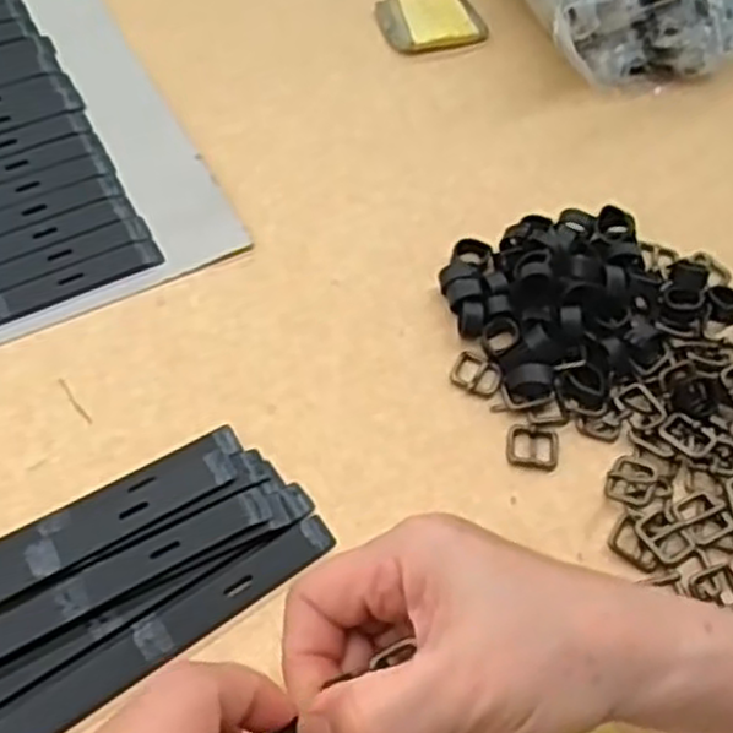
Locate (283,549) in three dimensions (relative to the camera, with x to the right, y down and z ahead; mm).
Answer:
(-33, 73, 374)

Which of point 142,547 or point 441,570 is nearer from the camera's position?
point 441,570

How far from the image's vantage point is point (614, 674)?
0.903 feet

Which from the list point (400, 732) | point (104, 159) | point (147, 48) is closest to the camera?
point (400, 732)

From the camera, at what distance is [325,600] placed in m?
0.305

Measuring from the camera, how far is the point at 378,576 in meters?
0.299

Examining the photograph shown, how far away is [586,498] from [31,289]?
0.268 meters

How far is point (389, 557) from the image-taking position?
0.298 metres

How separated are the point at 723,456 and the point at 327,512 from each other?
0.174 metres

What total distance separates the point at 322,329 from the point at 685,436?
0.169 metres

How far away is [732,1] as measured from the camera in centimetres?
53.3

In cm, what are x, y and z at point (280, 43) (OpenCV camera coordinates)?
(-5.0, -18.7, 54.0)

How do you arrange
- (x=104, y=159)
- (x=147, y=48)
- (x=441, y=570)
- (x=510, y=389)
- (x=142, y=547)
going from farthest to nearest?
(x=147, y=48), (x=104, y=159), (x=510, y=389), (x=142, y=547), (x=441, y=570)

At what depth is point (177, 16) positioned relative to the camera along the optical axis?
1.783ft

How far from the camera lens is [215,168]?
1.589 feet

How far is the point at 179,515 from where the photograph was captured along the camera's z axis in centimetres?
37.1

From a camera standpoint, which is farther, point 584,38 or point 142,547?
point 584,38

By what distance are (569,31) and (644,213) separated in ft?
0.352

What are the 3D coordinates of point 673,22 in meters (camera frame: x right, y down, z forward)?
(0.171, -0.192, 0.527)

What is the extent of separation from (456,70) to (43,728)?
399 millimetres

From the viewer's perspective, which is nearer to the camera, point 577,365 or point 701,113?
point 577,365

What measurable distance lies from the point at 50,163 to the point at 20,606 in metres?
0.233

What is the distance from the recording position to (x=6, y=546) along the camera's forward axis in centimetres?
36.6
